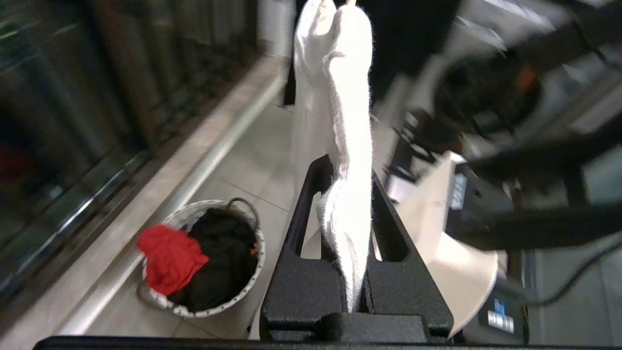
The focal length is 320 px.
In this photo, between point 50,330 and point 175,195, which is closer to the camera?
point 50,330

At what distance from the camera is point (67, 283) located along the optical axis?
2.957 ft

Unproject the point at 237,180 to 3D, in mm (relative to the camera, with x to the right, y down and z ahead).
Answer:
(-361, 4, 1550)

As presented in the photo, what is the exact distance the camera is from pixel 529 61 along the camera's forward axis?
0.483m

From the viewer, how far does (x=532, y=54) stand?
47.7cm

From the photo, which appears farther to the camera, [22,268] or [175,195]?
[175,195]

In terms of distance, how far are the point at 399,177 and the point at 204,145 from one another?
874 millimetres

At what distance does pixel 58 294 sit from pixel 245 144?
3.317ft

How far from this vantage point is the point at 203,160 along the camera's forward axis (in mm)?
1261

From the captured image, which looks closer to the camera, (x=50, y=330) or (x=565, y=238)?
(x=565, y=238)

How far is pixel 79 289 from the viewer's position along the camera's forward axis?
89.8cm

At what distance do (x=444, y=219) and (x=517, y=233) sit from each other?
0.060 m

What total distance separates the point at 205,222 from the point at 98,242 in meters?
0.322

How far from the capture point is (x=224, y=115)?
135.9 cm

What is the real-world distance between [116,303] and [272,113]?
1.193 m

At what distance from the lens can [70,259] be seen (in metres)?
0.900

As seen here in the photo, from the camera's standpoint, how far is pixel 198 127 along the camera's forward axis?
4.192ft

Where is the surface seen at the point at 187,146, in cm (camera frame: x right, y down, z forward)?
(-48.5, -13.0, 123.4)

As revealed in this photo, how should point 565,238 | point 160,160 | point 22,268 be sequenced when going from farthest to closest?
point 160,160
point 22,268
point 565,238

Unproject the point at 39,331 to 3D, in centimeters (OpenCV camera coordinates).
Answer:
(-72.6, 40.8, 83.5)

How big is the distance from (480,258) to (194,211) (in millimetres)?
935

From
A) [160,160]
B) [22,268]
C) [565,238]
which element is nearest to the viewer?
[565,238]

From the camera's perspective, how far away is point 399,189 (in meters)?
0.627
